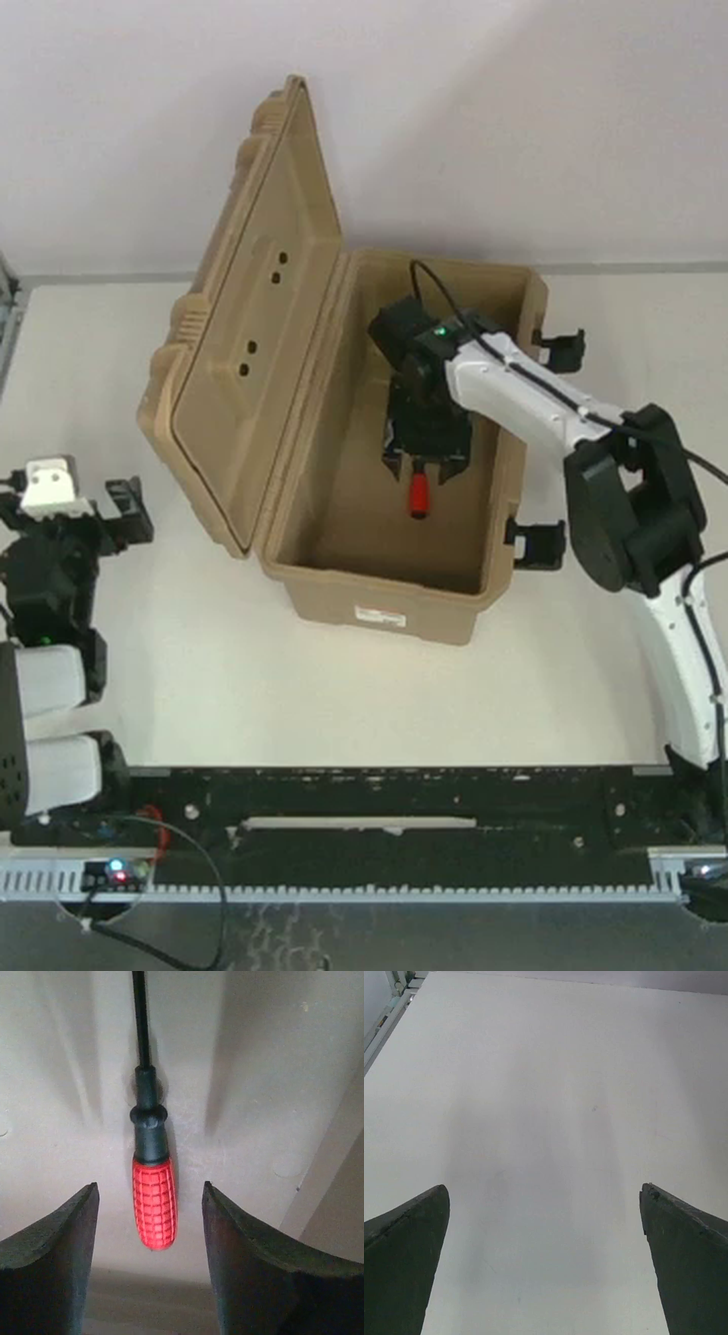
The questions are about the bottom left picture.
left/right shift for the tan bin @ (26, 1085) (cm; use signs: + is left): 5.6
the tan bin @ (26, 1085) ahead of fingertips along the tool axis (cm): 3.6
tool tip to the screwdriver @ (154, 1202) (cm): 1.4
